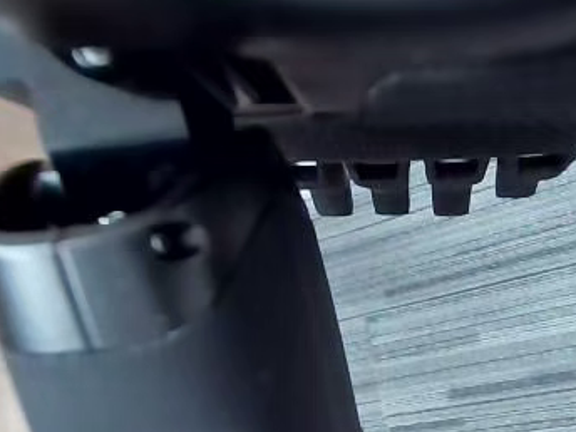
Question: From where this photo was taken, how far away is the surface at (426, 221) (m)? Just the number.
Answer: 0.63

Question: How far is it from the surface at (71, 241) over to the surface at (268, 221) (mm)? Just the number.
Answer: 22

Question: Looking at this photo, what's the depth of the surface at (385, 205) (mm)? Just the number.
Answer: 141

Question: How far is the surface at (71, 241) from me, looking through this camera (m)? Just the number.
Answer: 0.05

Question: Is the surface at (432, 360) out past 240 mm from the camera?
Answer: Yes

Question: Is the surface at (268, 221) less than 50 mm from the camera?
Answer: No

